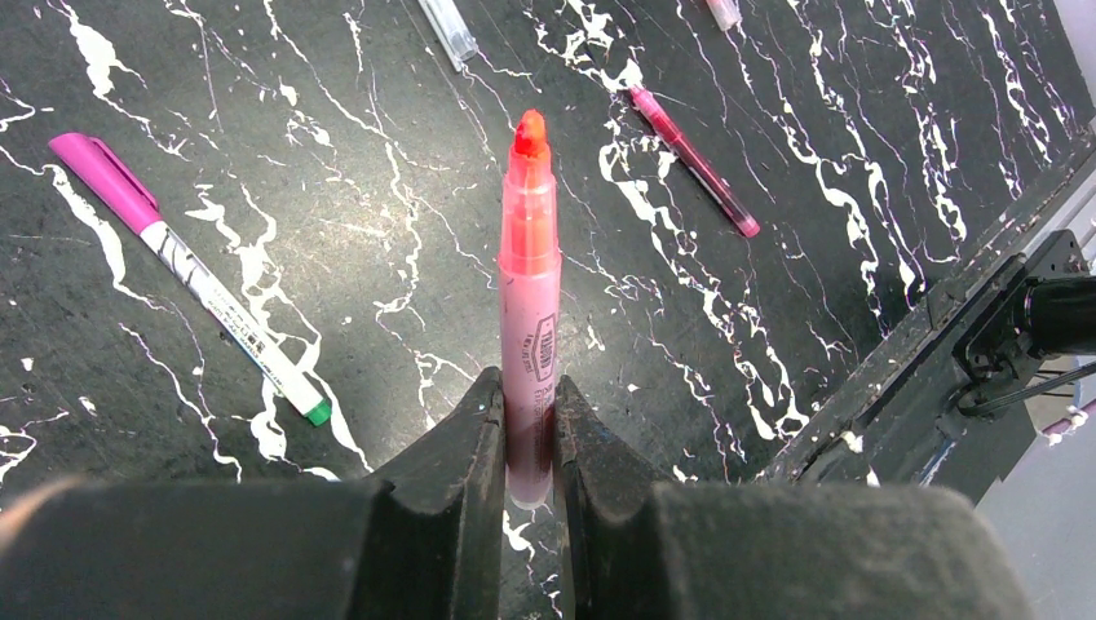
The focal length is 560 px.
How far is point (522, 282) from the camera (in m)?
0.095
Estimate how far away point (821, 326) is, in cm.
36.7
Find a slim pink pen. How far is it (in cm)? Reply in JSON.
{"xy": [694, 162], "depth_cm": 32.4}
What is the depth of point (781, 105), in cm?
36.5
